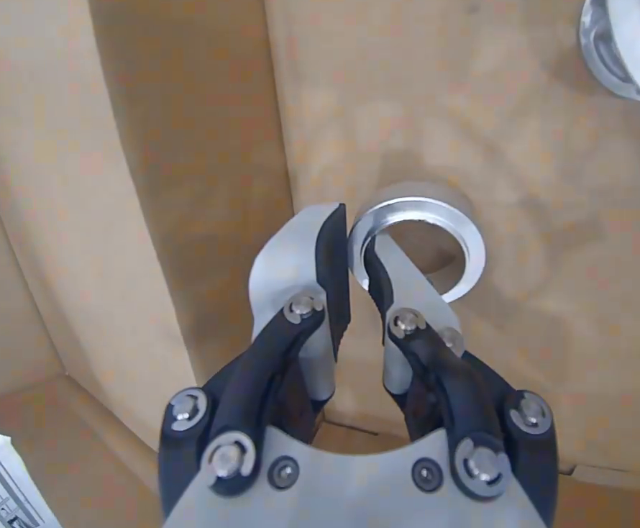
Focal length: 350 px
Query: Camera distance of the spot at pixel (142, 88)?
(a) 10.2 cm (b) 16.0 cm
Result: a
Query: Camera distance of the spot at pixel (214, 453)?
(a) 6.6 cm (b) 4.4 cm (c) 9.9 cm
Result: a
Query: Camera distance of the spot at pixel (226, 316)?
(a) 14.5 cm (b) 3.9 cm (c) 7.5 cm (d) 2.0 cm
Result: a
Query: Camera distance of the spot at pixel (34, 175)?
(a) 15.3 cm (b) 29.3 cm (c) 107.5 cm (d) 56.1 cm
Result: a
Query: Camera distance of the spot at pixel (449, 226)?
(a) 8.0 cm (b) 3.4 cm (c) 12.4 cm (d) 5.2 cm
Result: c
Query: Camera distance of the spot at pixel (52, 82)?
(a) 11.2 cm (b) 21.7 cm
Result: a
